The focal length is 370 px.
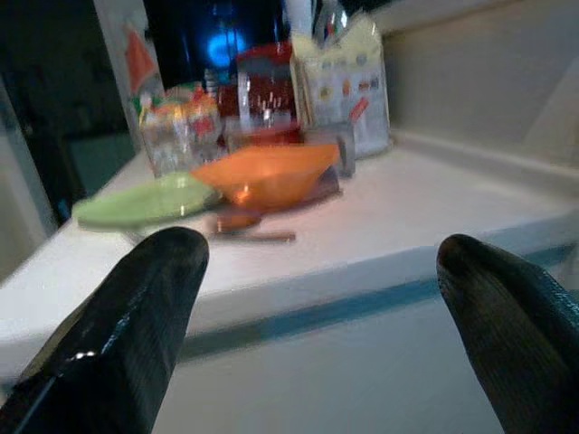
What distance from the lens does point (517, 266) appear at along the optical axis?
75 mm

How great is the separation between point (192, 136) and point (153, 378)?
2.095ft

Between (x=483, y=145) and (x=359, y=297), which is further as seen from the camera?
(x=483, y=145)

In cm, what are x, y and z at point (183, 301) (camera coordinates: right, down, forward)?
(-2.6, 2.0, 8.6)

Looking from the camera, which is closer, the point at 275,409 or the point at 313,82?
the point at 275,409

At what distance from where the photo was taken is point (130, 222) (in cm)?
46.8

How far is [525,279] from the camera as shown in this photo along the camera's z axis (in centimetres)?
7.1

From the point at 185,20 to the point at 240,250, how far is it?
621 millimetres

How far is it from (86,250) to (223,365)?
0.211 m

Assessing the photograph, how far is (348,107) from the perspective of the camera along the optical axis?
0.619m

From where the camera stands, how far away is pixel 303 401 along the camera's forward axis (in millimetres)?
379

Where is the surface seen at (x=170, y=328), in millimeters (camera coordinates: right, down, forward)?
(-26, 24, 78)

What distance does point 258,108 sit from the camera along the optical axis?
0.671 meters

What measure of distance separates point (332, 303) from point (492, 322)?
10.53 inches

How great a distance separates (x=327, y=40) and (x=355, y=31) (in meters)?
0.054

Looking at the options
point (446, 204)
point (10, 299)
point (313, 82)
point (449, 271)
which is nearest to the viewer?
point (449, 271)

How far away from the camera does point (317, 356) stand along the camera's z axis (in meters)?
0.361

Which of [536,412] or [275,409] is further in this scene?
[275,409]

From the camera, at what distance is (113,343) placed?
59 millimetres

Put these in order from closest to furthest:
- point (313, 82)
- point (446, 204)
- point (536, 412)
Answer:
point (536, 412) → point (446, 204) → point (313, 82)

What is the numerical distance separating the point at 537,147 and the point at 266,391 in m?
0.384

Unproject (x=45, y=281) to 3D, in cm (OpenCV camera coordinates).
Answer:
(-23.8, 6.2, 35.3)

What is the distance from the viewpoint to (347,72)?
602 mm
